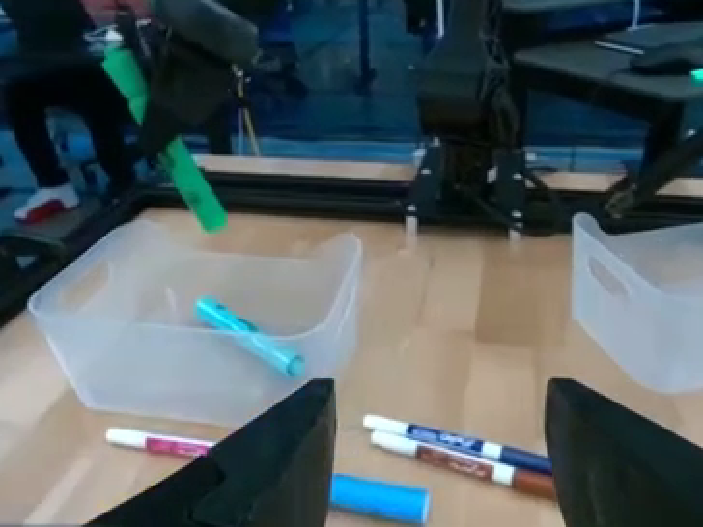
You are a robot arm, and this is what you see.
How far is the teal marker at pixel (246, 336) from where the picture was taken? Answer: It's 0.366 m away.
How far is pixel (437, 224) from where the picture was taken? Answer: It's 0.659 m away.
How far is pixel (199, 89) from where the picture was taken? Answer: It's 0.382 m away.
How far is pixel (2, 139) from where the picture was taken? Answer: It's 3.911 m away.
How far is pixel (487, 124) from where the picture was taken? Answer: It's 0.602 m away.
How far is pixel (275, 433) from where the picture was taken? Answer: It's 0.082 m away.
